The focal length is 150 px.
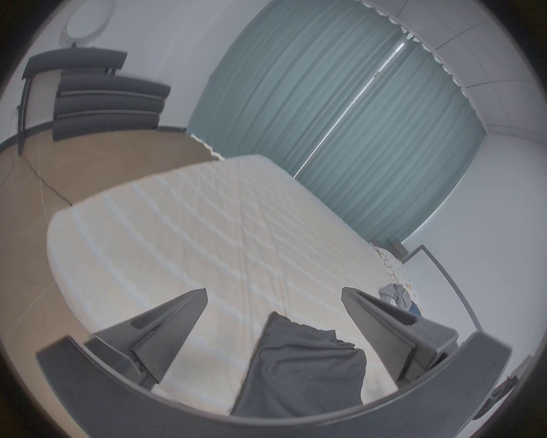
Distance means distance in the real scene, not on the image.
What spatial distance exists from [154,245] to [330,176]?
1.677 meters

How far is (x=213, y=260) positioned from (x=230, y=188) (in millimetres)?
322

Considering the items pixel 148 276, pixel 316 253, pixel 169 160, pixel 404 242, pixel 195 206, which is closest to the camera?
pixel 148 276

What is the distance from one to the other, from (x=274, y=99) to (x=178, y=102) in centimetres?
114.5

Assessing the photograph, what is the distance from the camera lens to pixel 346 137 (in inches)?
53.06

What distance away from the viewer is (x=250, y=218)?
0.480 metres

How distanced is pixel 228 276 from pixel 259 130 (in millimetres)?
1683

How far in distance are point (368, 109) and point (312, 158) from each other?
0.828 meters

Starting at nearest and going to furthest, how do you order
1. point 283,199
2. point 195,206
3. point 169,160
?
point 195,206 < point 283,199 < point 169,160

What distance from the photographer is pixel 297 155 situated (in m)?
1.559

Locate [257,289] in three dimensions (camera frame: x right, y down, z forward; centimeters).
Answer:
(-3.4, 15.4, 30.8)

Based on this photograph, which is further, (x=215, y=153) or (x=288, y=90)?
(x=215, y=153)

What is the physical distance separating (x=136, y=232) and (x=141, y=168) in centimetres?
106.0

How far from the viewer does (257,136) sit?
156.8 cm

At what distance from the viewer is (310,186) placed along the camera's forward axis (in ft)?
5.447

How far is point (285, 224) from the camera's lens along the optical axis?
60.7 cm

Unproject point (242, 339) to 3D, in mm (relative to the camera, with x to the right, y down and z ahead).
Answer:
(-52, 207, 209)

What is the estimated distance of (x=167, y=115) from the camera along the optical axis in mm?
1299

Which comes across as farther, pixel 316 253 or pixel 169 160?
pixel 169 160

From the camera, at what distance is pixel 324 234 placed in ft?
2.596

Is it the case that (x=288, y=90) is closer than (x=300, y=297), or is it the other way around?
(x=300, y=297)

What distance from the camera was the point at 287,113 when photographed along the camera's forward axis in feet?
4.549

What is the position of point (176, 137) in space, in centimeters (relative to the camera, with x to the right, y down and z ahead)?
(-120.5, -102.2, 149.7)
